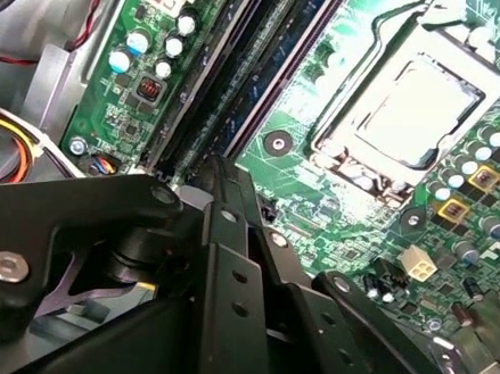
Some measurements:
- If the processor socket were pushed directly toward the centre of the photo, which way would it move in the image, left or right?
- left
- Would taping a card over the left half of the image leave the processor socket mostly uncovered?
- yes
